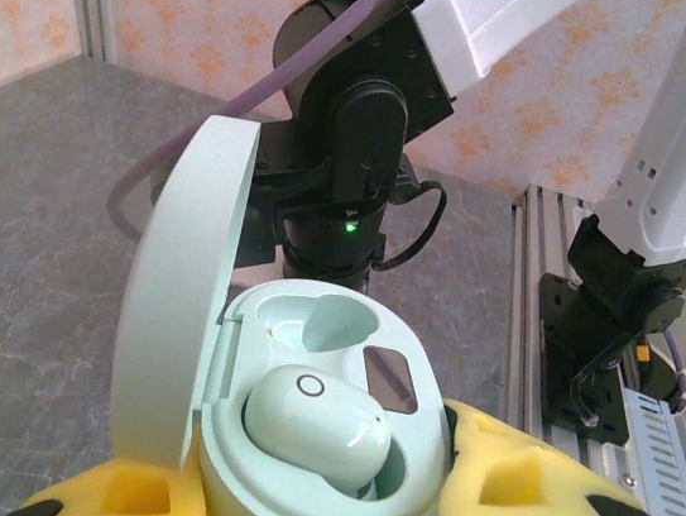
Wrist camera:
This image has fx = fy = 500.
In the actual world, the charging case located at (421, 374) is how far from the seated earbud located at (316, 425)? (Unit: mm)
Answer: about 28 mm
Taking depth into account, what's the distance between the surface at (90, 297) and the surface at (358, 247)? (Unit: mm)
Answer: about 265 mm
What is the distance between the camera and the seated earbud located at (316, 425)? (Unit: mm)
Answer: about 69 mm
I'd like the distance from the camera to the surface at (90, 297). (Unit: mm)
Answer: about 416 mm
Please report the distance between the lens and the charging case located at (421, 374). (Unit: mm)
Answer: about 90 mm
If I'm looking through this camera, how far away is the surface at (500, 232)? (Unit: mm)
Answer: about 630 mm
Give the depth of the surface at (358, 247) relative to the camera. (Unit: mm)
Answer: about 283 mm
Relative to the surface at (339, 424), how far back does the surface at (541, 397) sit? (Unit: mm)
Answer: about 374 mm
